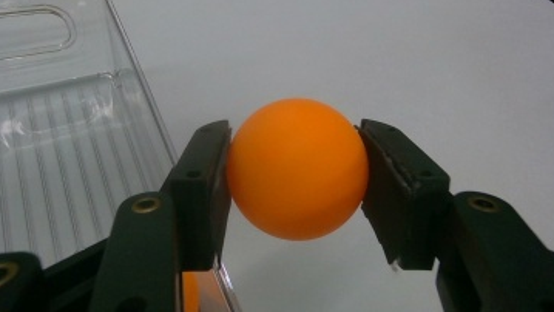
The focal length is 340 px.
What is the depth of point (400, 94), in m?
0.296
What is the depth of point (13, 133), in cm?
20.3
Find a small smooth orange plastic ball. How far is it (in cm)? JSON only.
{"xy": [297, 166], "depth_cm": 7.6}
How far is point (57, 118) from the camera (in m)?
0.215
